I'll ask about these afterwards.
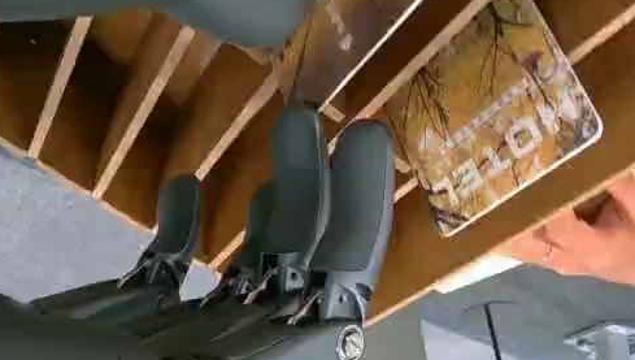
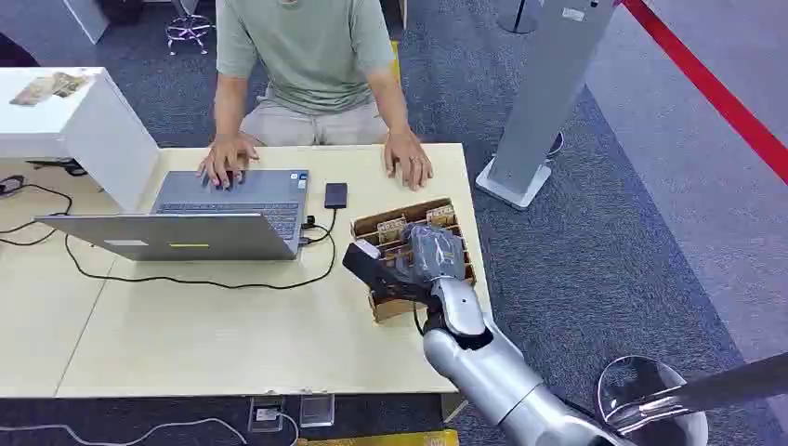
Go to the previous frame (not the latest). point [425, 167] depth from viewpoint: 0.19 m.
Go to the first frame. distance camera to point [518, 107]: 0.17 m.
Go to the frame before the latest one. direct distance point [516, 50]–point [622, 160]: 0.05 m.
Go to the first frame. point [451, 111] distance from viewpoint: 0.19 m.
